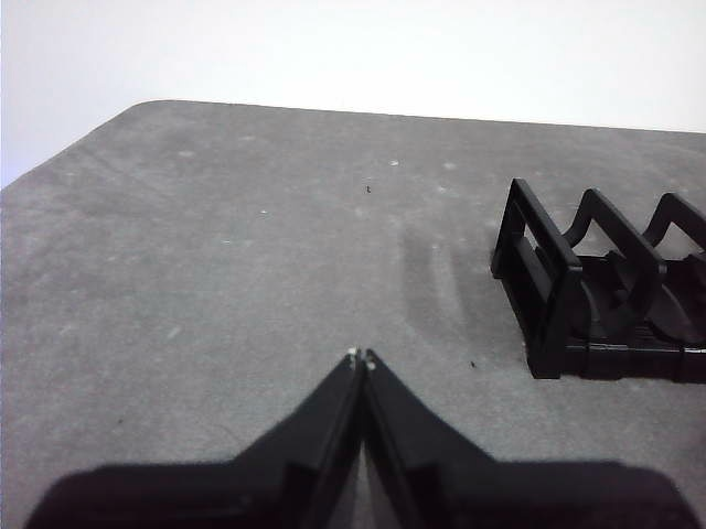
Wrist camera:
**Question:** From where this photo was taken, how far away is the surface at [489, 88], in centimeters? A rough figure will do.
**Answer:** 72 centimeters

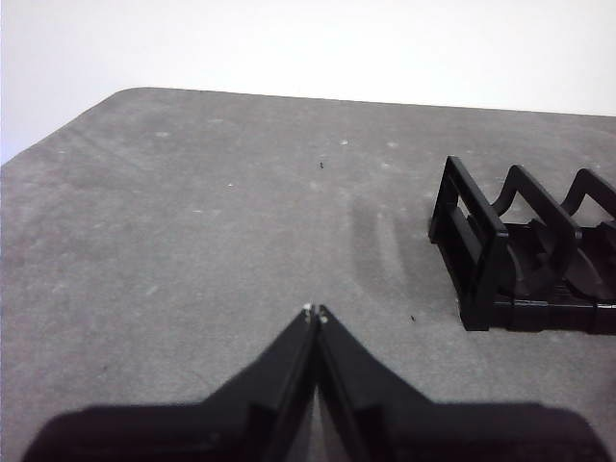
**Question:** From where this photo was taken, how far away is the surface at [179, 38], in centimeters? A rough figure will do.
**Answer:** 70 centimeters

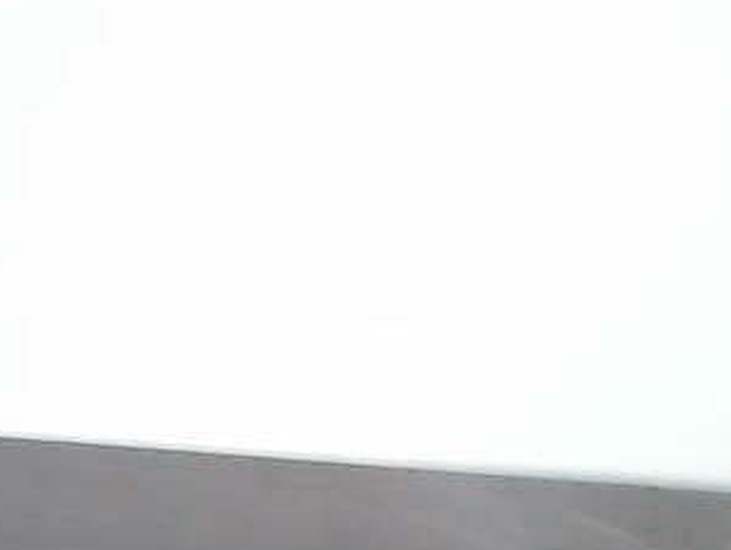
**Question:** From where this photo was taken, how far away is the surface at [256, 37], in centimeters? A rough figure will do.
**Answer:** 77 centimeters

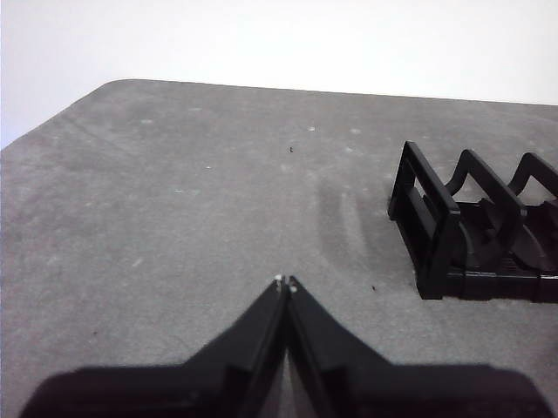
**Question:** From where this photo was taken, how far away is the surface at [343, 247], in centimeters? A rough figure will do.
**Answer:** 34 centimeters

